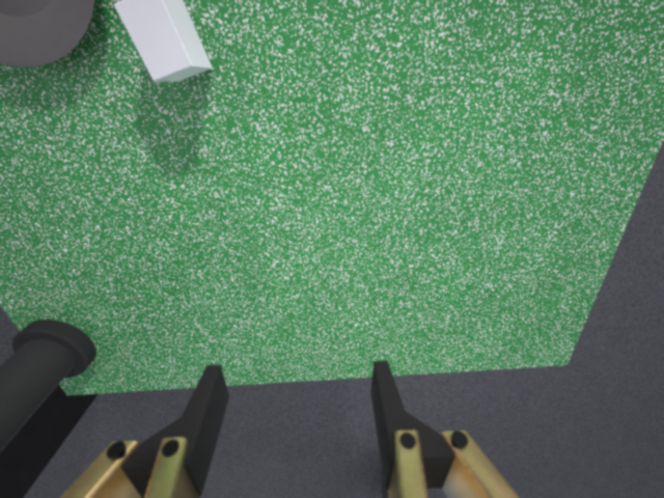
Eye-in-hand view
Q1. Find the depth of the block at pixel 164,37. (in mm) Roughly is fine.
A1. 219 mm

Q2. What distance is the point at 36,271 from the camera at (mm)? Roughly is fine.
A2. 363 mm

Q3. How far from the camera would you say the point at 36,113 is (mm)? Roughly is fine.
A3. 283 mm

Q4. Which is nearest the camera out of the point at 491,66 and the point at 176,415?
A4. the point at 491,66

Q5. How much distance separates the camera from the point at 661,239 (mm)? Roughly is fine.
A5. 1246 mm

